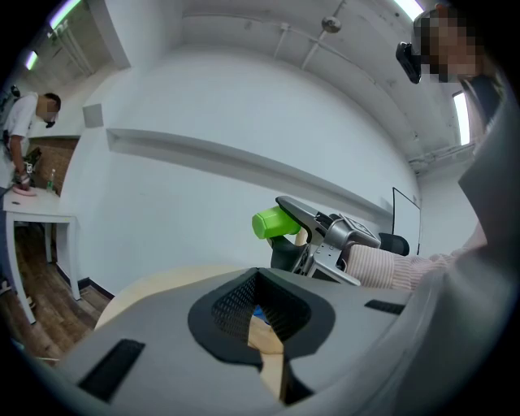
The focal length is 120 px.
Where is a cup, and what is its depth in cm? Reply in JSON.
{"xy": [275, 223], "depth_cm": 21.6}
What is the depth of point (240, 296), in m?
0.075
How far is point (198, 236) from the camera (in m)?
0.789
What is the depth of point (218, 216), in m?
0.834
